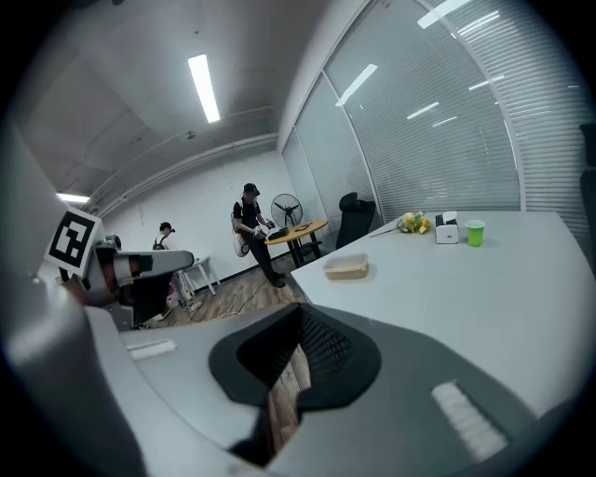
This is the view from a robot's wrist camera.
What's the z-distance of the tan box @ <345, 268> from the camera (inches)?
About 18.2 inches.
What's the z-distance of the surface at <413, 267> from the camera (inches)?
About 14.8 inches.
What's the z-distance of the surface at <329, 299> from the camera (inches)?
About 16.0 inches.
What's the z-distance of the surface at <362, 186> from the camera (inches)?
About 50.6 inches.
